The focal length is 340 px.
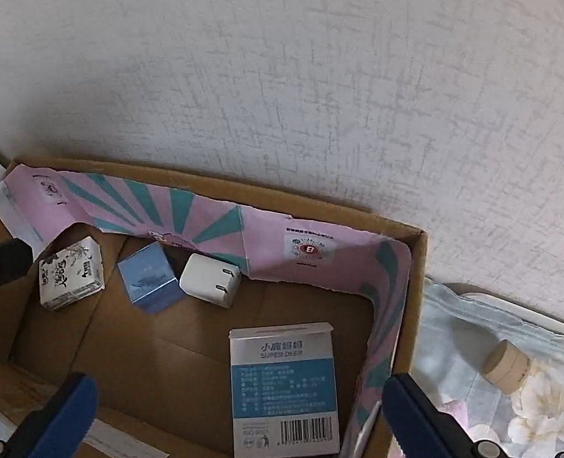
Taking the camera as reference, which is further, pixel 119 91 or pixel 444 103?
pixel 119 91

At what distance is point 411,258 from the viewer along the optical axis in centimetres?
15.9

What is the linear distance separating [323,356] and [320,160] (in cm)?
11.7

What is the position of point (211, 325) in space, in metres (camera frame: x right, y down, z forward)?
(-0.052, 0.071, 0.240)

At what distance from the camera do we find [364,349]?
0.222 meters

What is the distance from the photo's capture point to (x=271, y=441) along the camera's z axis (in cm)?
17.4

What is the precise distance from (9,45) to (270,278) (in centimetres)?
23.9

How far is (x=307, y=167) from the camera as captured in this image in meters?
0.175

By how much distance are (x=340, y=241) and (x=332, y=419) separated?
4.19 inches

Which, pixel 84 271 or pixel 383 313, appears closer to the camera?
pixel 383 313

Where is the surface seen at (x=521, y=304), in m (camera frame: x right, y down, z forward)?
(0.182, 0.047, 0.202)

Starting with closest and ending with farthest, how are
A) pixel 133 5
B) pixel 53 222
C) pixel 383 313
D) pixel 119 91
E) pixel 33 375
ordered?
pixel 133 5 → pixel 119 91 → pixel 383 313 → pixel 33 375 → pixel 53 222

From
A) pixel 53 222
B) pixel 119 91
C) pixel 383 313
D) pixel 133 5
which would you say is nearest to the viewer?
pixel 133 5

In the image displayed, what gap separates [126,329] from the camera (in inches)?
9.51

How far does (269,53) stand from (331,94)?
1.16 inches

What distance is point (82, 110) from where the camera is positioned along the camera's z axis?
17.9 centimetres

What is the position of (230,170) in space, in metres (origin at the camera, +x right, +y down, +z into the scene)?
(-0.030, -0.035, 0.198)

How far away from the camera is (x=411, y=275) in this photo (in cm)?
15.3

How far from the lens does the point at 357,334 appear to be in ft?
0.748

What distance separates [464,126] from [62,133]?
0.820 ft

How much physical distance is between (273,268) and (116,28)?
175 millimetres

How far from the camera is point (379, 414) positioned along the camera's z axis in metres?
0.126

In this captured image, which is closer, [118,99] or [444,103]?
[444,103]
